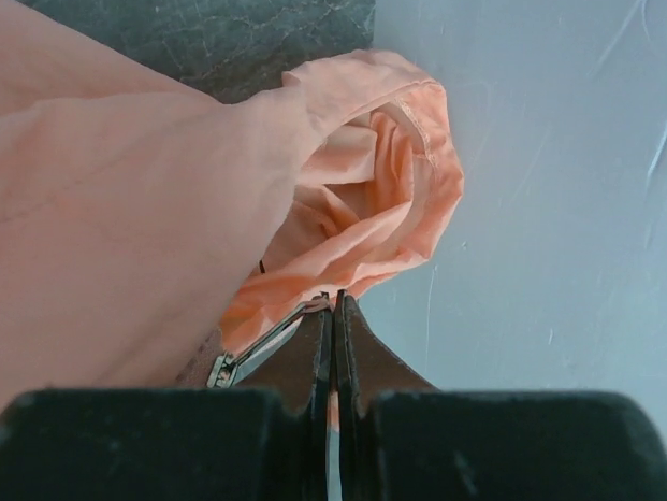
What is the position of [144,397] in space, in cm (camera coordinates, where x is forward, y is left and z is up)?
(3.4, 1.4, -1.1)

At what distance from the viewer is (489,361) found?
348mm

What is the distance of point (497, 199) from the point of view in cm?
31.2

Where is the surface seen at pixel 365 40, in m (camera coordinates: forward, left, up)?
(0.280, -0.020, 0.127)

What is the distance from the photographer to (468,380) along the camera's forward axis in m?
0.362

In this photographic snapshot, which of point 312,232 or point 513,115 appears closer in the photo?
point 312,232

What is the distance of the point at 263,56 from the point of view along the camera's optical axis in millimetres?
230

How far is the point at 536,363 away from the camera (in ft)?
1.067

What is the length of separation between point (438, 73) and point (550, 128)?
8.3 cm

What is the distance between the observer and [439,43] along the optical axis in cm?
30.8

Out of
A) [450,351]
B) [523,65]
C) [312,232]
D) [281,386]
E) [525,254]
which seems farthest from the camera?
[450,351]

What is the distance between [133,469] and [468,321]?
34.1 cm

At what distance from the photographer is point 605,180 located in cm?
26.8

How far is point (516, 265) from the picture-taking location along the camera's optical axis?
315mm

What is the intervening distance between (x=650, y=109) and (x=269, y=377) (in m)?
0.265

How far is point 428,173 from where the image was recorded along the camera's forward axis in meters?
0.280

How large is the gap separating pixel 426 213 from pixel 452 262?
2.84 inches

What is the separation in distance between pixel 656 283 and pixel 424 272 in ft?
0.493

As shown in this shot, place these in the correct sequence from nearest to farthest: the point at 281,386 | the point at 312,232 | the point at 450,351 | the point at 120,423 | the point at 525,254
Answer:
the point at 120,423 → the point at 281,386 → the point at 312,232 → the point at 525,254 → the point at 450,351

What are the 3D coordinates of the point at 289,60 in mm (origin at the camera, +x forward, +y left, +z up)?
(242, 23, 99)

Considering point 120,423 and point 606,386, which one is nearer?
point 120,423

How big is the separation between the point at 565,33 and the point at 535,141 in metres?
0.061

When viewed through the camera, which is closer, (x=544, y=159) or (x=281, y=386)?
(x=281, y=386)
